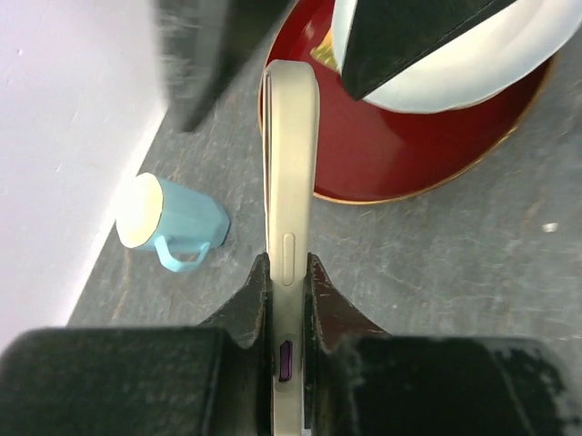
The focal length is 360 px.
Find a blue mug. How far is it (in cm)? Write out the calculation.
Pixel: (166, 218)
Edge pixels: (155, 250), (187, 188)
Span in pixels = √((187 - 155)² + (250 - 188)²) = 70 px
True span ≈ 7.7 cm
Distance from the camera = focal length · true span / span in pixels = 360 · 7.7 / 70 = 39.6 cm
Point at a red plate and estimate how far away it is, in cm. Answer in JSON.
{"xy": [378, 154], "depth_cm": 35.3}
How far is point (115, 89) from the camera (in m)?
0.557
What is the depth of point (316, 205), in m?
0.388
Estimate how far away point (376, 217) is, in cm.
34.6
